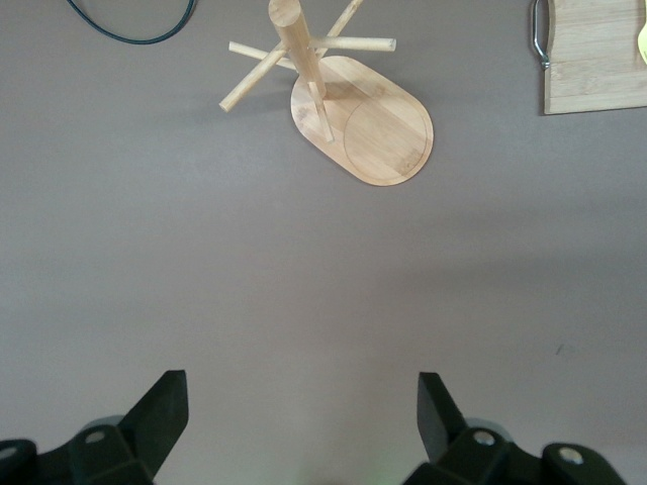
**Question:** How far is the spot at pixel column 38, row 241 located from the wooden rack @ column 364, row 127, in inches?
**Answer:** 21.7

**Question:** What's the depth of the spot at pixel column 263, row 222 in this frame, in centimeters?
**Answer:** 60.7

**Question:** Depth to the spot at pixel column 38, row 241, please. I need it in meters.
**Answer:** 0.632

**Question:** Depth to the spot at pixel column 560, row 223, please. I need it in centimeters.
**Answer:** 58.1

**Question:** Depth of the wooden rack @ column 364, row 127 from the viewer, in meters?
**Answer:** 0.565

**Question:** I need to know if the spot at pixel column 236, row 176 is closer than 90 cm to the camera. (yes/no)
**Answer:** yes

